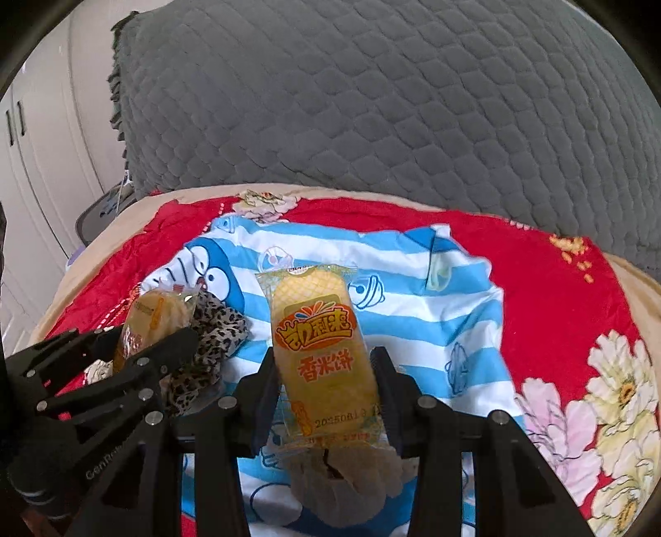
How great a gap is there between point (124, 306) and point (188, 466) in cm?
20.5

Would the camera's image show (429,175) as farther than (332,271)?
Yes

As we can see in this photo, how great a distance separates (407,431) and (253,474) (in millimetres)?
137

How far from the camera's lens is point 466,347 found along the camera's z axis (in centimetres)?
15.4

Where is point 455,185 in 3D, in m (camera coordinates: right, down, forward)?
(0.211, -0.172, 0.359)

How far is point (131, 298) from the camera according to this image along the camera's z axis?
238 mm

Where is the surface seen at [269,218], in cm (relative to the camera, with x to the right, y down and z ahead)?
(-8.3, -9.9, 34.0)

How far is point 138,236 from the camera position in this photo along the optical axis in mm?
345

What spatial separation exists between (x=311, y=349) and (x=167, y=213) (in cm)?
42.7

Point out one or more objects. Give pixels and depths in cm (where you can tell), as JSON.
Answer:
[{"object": "leopard-print scrunchie", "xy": [214, 335], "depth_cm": 17.9}, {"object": "blue-striped cartoon cloth", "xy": [413, 281], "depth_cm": 21.3}, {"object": "red floral blanket", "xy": [549, 297]}]

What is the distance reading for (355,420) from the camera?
0.294 ft

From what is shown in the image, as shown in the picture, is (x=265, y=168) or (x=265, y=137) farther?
(x=265, y=168)

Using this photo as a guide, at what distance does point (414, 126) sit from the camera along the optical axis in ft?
1.055

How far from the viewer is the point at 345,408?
9.2 centimetres

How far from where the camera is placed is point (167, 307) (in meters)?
0.128

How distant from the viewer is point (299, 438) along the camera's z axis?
0.091 meters

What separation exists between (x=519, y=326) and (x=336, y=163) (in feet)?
1.194

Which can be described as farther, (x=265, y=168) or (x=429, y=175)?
(x=265, y=168)
